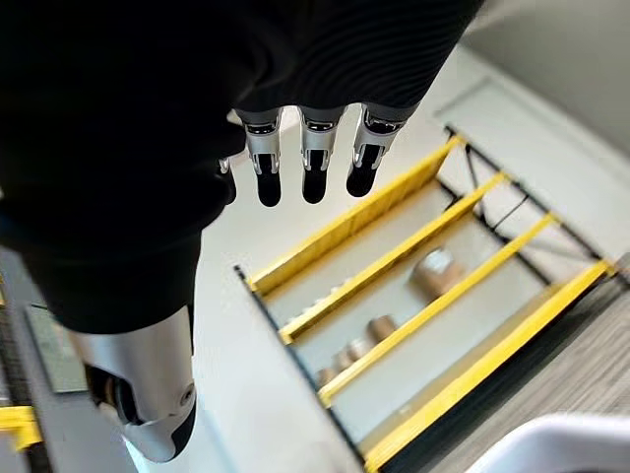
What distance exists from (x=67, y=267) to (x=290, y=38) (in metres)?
0.057

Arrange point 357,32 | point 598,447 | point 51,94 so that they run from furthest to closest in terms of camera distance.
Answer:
point 598,447 > point 357,32 > point 51,94

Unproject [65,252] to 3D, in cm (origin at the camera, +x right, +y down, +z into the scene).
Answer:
(-4.1, 0.0, 5.4)

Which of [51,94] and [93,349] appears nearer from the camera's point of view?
[51,94]

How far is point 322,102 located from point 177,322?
0.222ft

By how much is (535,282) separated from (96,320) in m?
1.821

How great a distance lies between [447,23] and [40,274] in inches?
3.74

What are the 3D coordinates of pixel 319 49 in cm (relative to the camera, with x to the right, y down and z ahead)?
(0.4, -4.3, 6.7)

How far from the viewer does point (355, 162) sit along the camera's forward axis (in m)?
0.163

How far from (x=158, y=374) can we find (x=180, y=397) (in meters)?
0.014

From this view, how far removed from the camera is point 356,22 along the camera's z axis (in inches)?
2.45

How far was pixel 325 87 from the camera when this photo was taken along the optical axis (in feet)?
0.258

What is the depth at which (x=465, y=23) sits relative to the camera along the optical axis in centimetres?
6.9

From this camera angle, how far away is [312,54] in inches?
2.68

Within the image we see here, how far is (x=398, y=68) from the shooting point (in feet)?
0.247

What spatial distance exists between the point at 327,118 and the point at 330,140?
0.027m

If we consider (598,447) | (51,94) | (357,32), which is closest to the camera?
(51,94)

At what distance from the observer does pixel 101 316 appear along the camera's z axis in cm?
6.4

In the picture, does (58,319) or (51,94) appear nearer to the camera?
(51,94)

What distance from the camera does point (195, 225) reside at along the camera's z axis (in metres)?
0.062

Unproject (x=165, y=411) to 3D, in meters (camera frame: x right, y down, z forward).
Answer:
(-0.036, 0.043, 0.083)

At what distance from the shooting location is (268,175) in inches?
6.92

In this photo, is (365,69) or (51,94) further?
(365,69)
